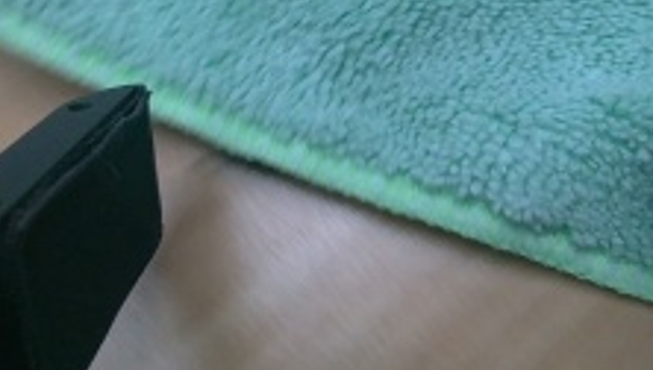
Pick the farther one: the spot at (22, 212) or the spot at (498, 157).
The spot at (498, 157).
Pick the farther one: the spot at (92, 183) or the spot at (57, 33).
The spot at (57, 33).
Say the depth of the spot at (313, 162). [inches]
~4.0 in.
